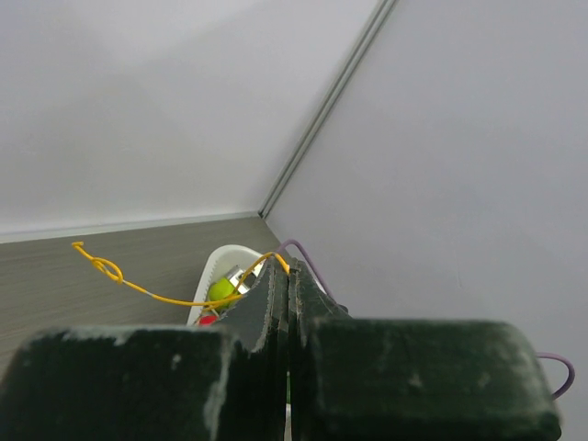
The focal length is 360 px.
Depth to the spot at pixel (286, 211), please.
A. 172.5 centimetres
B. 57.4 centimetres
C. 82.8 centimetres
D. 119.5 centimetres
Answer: D.
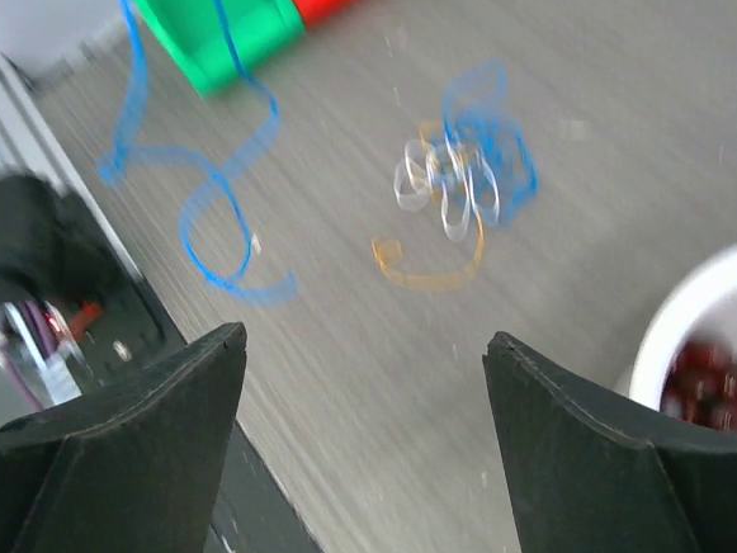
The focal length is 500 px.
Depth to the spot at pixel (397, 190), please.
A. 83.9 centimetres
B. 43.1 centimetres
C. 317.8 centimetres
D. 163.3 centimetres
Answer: B.
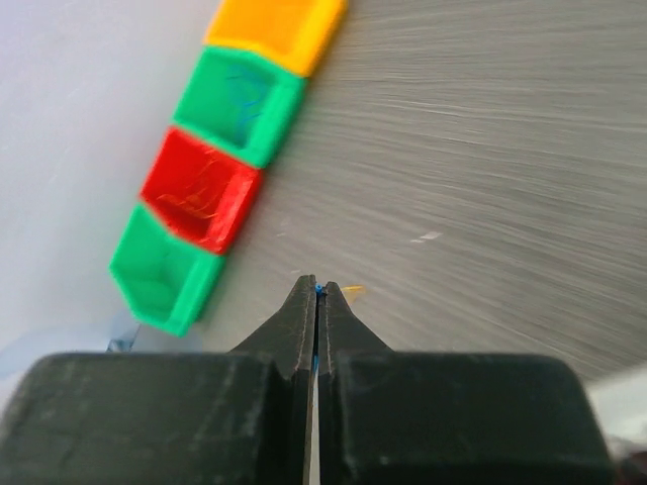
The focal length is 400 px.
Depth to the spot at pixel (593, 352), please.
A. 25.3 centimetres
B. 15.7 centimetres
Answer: A.
